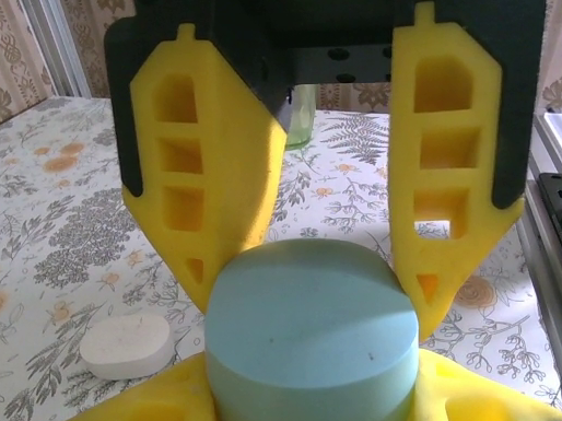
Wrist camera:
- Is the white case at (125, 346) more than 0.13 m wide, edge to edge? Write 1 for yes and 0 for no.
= 0
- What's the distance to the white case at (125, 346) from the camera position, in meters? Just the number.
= 0.279
